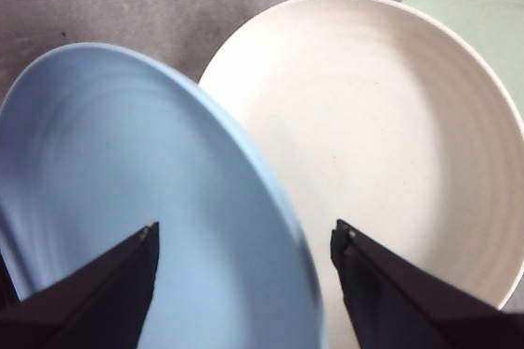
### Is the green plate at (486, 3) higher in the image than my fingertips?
yes

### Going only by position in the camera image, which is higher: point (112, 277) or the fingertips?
the fingertips

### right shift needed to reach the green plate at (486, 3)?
yes

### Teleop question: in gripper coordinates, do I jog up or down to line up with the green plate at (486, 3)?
up

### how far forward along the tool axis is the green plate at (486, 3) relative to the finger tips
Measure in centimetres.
21.6 centimetres

